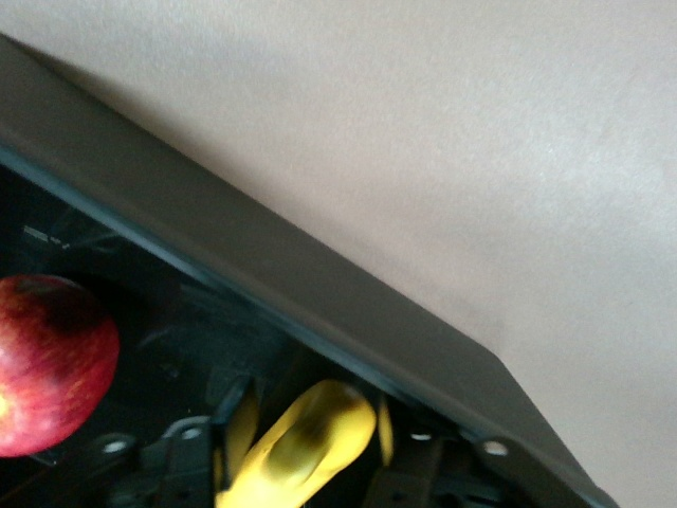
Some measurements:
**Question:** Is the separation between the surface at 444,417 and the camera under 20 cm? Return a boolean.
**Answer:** True

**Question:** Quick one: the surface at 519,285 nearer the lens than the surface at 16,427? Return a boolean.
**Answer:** False

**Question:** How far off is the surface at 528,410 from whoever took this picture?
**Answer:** 16.1 cm.

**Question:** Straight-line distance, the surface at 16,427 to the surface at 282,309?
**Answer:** 13.2 cm.

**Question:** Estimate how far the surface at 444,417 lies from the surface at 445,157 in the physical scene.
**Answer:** 11.5 cm.

